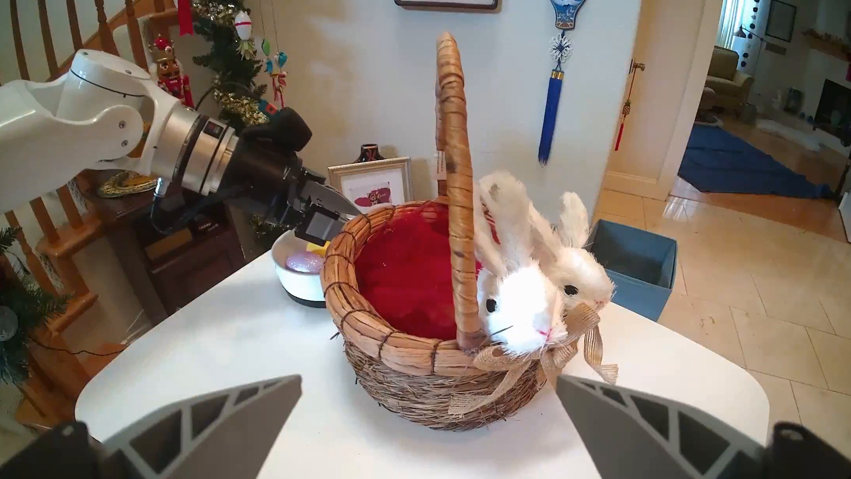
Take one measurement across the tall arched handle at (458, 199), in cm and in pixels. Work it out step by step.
True size ≈ 21.0 cm
Edges: (443, 33), (473, 350)
Size in the image = √((473 − 443)² + (350 − 33)²) = 318 px
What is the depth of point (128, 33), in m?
0.982
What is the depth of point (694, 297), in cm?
169.6
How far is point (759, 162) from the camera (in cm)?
326.7
